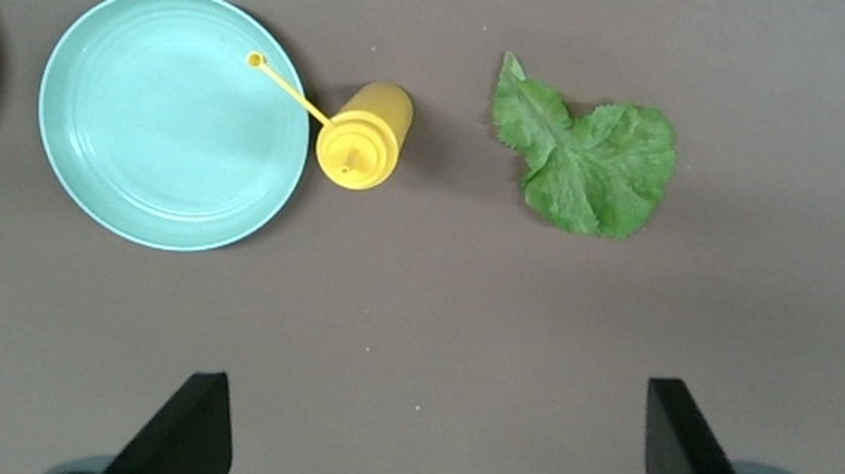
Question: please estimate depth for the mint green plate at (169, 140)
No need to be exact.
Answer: The mint green plate at (169, 140) appears at a camera distance of 22in.

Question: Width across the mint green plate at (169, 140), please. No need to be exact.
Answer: Edge to edge, the mint green plate at (169, 140) spans 8in.

